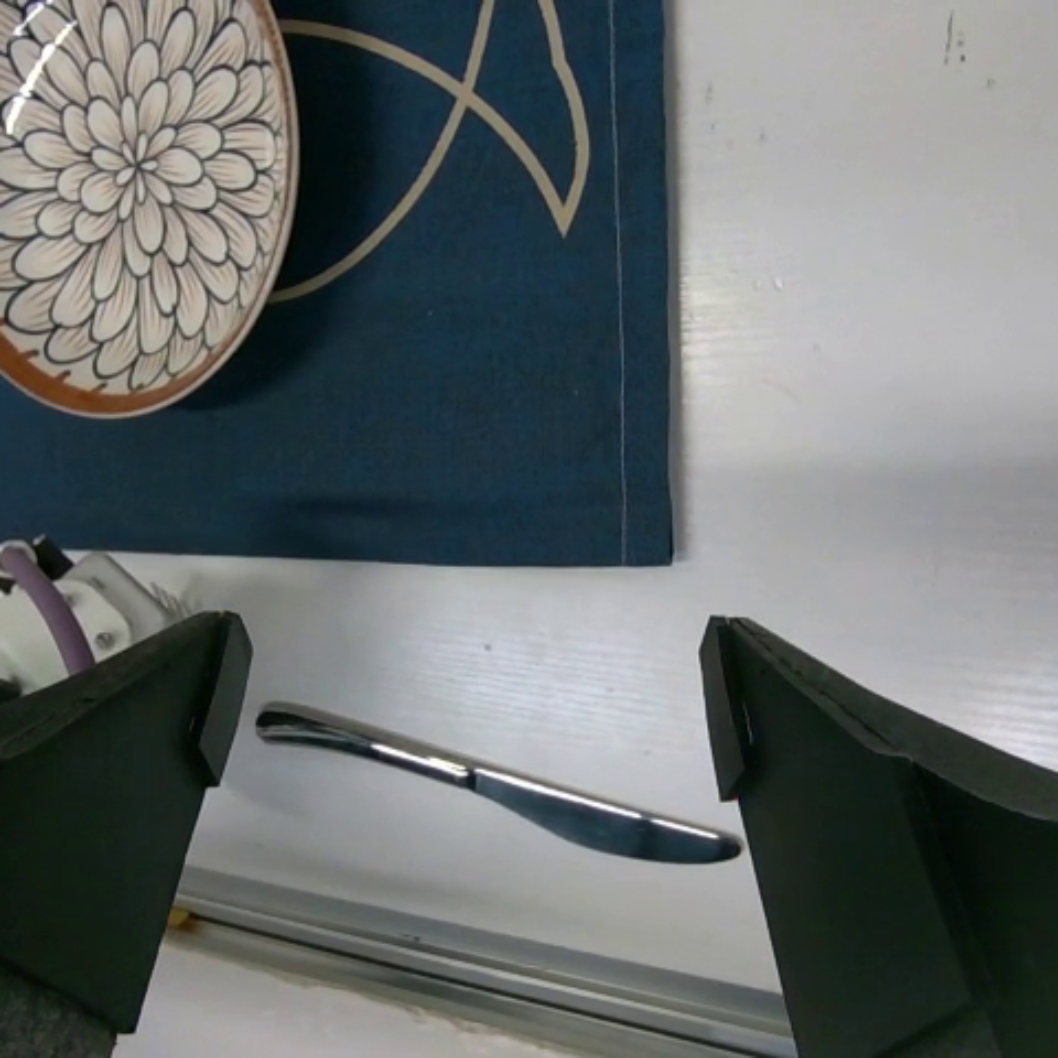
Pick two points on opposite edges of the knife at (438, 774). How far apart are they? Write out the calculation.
Real size ≈ 21.9 cm
Endpoints: (255, 720), (726, 861)
Size in the image = √((726 − 255)² + (861 − 720)²) = 492 px
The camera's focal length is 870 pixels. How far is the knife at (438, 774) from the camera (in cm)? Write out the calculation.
Depth = focal length × real size ÷ size in the image = 870 × 21.9 ÷ 492 = 38.7 cm
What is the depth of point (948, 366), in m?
0.269
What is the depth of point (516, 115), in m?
0.301
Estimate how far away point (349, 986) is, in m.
0.416
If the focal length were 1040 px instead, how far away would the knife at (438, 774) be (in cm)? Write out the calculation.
Depth = focal length × real size ÷ size in the image = 1040 × 21.9 ÷ 492 = 46.3 cm
